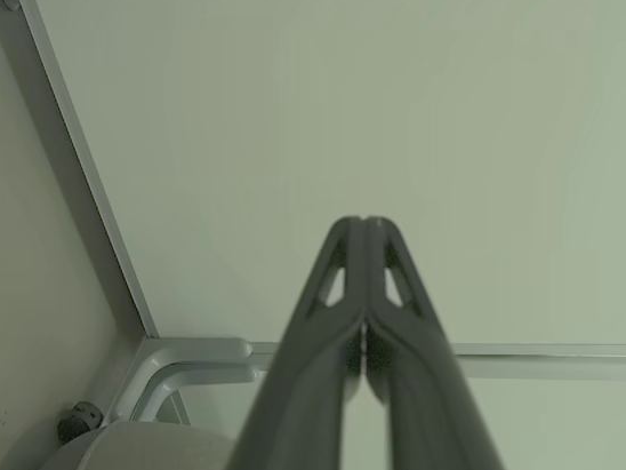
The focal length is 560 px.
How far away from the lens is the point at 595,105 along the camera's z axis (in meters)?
0.622

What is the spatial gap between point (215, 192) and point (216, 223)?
0.175 feet

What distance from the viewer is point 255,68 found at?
663 mm

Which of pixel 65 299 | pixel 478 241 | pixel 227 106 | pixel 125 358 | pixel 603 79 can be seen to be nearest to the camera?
pixel 603 79

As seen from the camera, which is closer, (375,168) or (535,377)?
(375,168)

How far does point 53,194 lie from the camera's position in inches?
32.18

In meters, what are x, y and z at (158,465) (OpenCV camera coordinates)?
(-0.186, 0.280, 0.703)

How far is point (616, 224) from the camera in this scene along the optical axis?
717mm

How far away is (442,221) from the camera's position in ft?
2.494

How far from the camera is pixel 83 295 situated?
2.953 feet

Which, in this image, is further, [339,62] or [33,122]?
[33,122]

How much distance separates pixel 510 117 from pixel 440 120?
3.27 inches

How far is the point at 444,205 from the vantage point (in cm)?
74.3

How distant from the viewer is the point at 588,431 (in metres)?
0.959

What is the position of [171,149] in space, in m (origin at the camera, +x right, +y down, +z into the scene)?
(-0.185, -0.116, 0.746)

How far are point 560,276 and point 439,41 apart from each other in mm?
393

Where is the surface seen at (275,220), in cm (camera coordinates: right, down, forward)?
(-4.9, -2.3, 79.6)

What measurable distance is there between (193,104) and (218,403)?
0.602 metres

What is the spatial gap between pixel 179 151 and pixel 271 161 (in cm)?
12.3

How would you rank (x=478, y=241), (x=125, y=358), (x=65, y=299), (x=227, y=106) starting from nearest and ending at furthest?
(x=227, y=106)
(x=478, y=241)
(x=65, y=299)
(x=125, y=358)

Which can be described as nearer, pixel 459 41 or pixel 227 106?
pixel 459 41

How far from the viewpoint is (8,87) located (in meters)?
0.726

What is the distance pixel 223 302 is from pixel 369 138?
1.238 ft
